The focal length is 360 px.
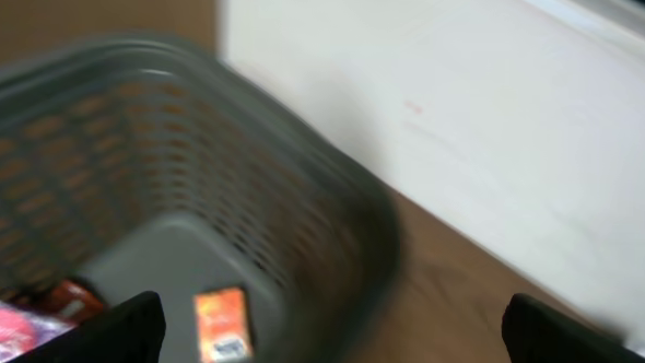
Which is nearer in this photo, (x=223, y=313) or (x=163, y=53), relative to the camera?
(x=163, y=53)

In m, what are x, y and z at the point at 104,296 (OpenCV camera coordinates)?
(-0.248, 0.132, 0.407)

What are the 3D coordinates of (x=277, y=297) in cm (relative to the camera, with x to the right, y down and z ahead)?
(-5.7, 14.8, 45.0)

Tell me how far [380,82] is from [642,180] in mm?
342

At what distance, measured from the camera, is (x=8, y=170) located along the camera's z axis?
27.9cm

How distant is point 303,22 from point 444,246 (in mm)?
417

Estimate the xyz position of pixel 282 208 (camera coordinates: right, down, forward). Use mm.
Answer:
(-38, 26, 341)

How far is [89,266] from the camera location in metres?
0.414

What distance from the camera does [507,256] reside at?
587mm

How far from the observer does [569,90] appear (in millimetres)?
385

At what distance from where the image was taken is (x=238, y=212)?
0.400m

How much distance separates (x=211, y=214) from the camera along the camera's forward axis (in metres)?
0.450

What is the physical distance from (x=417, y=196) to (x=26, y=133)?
522mm

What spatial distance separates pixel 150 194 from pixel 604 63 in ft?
1.697

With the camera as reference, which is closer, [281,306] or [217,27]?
[281,306]

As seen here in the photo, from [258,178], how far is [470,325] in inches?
15.58

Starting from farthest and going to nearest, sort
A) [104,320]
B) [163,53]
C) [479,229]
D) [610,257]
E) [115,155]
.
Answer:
[479,229] > [610,257] > [115,155] > [163,53] > [104,320]

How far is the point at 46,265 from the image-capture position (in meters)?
0.362

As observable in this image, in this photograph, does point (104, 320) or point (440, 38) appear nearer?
point (104, 320)

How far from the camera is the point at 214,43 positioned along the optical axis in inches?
25.71

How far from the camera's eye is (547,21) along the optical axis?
1.178 feet

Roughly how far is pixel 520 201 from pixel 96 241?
554mm

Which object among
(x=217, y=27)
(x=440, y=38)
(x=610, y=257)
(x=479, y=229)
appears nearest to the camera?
(x=440, y=38)
